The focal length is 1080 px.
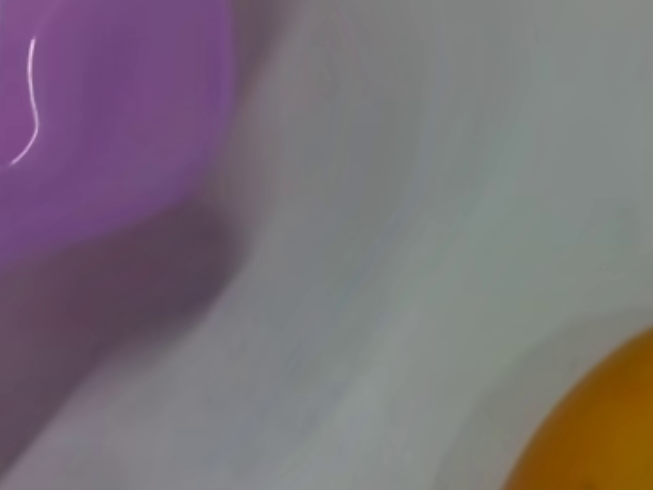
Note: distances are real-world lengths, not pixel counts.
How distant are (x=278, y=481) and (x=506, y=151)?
8.9cm

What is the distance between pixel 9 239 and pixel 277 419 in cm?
7.0

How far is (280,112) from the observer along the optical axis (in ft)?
0.814

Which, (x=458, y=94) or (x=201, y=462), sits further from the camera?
(x=458, y=94)

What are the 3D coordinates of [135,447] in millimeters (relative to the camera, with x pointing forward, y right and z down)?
(223, -39, 42)

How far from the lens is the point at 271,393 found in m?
0.226

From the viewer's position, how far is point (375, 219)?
23.9cm

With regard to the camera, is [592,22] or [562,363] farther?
[592,22]

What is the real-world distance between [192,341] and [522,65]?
0.321ft

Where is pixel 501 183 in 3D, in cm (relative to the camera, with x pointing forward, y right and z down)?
(24.1, 3.9, -1.3)

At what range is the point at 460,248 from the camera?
23.6cm

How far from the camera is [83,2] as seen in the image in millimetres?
252

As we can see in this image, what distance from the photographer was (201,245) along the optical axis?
238mm

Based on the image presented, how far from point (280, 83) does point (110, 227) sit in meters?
0.051

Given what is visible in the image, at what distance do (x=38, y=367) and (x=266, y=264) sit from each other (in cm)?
5.3

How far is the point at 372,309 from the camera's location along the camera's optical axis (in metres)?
0.232

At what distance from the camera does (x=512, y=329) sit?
0.750ft

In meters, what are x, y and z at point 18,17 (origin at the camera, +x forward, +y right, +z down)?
(0.255, -0.071, -0.052)

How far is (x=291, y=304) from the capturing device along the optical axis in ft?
0.763

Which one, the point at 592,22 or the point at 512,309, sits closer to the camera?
the point at 512,309

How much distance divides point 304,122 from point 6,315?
0.078 metres
